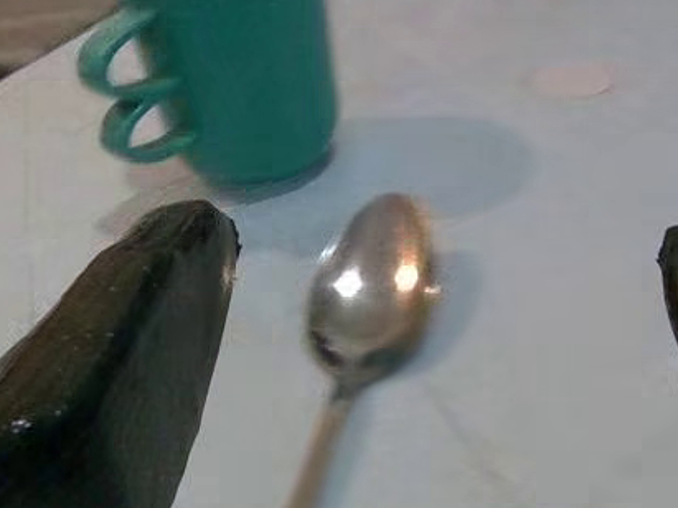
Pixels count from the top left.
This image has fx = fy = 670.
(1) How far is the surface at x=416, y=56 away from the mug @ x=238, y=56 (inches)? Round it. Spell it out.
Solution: seven inches
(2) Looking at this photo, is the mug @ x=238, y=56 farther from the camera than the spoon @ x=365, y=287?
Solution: yes
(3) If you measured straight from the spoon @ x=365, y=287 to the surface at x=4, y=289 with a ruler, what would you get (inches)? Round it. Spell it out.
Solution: six inches
